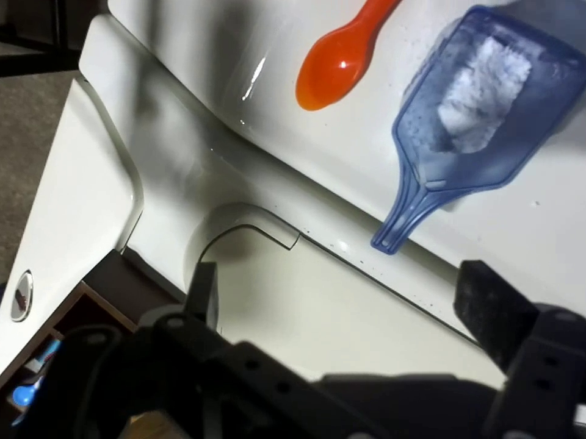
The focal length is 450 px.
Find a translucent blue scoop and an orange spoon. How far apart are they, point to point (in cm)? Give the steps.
Translucent blue scoop: pixel (500, 81), depth ≈ 22.1 cm
Orange spoon: pixel (338, 58), depth ≈ 26.4 cm
Gap in the image plane ≈ 7.7 cm
Depth gap = 26.4 − 22.1 = 4.3 cm
Straight-line distance = √(gap in the image plane² + depth gap²) = √(7.7² + 4.3²) = 8.8 cm
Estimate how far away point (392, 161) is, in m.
0.303
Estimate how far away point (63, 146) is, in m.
0.438
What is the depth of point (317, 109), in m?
0.284
